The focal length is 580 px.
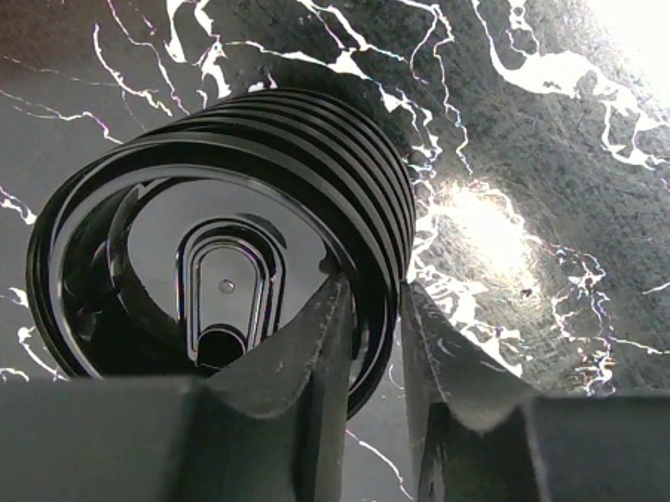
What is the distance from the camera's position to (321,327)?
0.107 m

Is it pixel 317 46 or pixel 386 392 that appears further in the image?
pixel 386 392

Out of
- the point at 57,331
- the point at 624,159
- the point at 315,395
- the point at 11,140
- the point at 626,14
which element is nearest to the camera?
the point at 315,395

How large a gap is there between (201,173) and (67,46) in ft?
0.400

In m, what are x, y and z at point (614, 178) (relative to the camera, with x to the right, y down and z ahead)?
(0.101, -0.026, 0.199)

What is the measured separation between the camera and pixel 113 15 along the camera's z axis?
209 millimetres

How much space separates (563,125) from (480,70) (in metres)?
0.035

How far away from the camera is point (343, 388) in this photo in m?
0.140

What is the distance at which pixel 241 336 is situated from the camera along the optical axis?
164mm

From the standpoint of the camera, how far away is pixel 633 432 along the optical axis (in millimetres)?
31

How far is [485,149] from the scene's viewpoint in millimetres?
204

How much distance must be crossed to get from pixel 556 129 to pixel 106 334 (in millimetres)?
157

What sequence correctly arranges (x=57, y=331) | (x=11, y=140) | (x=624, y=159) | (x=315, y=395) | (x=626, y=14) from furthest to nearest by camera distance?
(x=11, y=140)
(x=624, y=159)
(x=626, y=14)
(x=57, y=331)
(x=315, y=395)

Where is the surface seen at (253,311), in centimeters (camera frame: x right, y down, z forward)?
(-2.2, 1.6, 16.1)

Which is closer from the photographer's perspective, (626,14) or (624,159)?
(626,14)

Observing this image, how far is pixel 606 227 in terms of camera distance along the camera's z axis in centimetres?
20.8

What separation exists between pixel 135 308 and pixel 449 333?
0.100 m

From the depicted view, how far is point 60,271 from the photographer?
0.148m

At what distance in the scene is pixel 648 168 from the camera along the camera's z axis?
195 millimetres

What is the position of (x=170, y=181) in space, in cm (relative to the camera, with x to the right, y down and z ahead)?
(-4.2, -1.8, 15.3)

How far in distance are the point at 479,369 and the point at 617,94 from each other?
5.65 inches

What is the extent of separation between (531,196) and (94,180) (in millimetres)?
146

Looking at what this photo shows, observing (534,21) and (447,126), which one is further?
(447,126)
